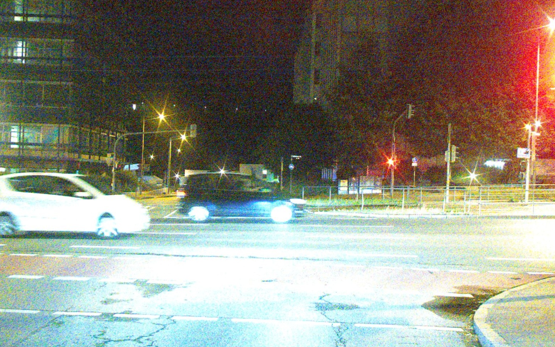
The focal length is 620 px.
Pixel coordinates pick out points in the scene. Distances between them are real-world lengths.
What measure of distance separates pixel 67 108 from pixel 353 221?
44431mm

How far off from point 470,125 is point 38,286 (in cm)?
4824

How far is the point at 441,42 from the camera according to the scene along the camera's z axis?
5439 centimetres

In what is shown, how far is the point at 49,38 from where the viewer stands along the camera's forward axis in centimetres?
5898

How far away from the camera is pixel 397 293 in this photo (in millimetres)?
8866

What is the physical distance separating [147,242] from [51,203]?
8.53ft

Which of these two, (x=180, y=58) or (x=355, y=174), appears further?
(x=355, y=174)

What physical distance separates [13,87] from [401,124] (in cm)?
3609

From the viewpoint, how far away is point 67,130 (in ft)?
193

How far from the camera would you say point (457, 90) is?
59.2 metres

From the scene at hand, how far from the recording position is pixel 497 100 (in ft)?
168

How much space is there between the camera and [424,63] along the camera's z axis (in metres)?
53.8

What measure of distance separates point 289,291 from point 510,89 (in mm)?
45829

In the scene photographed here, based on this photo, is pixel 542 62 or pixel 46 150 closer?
pixel 542 62

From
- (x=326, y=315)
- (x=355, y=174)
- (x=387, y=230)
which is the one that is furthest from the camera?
(x=355, y=174)

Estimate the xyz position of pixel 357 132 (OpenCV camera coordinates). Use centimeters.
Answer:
(654, -319, 5108)

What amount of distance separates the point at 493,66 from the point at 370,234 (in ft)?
124

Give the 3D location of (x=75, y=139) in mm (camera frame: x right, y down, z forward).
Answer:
(-19635, -3189, 60826)

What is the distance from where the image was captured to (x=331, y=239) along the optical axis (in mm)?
16088

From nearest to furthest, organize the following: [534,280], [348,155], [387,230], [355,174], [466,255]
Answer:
1. [534,280]
2. [466,255]
3. [387,230]
4. [348,155]
5. [355,174]

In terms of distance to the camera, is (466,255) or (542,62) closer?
(466,255)

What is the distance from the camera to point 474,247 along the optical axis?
49.1ft

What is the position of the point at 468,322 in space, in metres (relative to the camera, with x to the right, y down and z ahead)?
(2.18, 1.63, 7.13)
